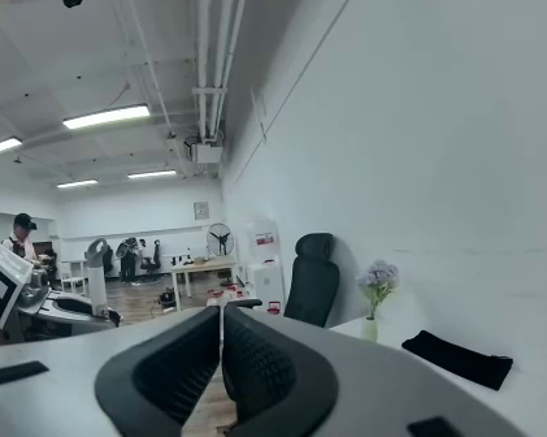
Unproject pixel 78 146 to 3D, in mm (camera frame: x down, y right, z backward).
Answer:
(-1673, -4255, -2860)

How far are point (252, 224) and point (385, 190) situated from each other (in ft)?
4.480

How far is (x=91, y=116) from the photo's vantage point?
160.4cm

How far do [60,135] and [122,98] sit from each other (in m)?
1.754

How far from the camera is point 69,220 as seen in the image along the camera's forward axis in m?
3.601

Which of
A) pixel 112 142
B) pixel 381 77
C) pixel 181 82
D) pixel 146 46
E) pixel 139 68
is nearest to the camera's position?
pixel 381 77

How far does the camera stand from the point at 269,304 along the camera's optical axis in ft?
5.907

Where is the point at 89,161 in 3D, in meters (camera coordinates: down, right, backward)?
(-1.558, -4.822, -3.645)

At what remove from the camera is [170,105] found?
2956 mm

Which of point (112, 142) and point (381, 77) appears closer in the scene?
point (381, 77)

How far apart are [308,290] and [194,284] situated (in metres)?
4.006

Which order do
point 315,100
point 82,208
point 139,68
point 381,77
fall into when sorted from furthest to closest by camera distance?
1. point 82,208
2. point 139,68
3. point 315,100
4. point 381,77

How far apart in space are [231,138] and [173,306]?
3.310m

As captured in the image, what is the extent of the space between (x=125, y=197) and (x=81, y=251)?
210.0 cm

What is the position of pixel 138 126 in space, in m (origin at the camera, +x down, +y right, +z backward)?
(-1.757, -2.444, -2.878)

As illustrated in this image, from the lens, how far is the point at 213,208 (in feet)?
16.263

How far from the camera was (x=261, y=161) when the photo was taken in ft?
7.151

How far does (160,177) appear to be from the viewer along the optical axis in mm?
4565

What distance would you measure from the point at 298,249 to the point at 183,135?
3.641 meters

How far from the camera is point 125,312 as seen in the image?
2604 millimetres

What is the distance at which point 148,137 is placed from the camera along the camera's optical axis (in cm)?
353.7

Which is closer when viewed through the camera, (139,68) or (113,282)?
(139,68)

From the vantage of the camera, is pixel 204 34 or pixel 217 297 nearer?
pixel 204 34
